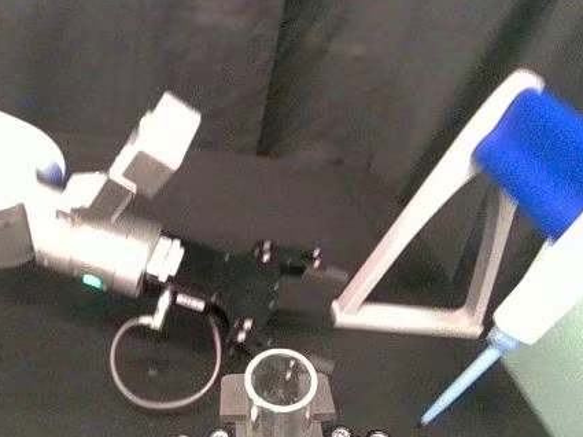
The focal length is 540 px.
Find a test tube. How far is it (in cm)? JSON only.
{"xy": [281, 375], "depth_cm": 17.2}
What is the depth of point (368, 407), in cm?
47.3
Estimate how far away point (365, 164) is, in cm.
86.2
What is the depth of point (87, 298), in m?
0.516
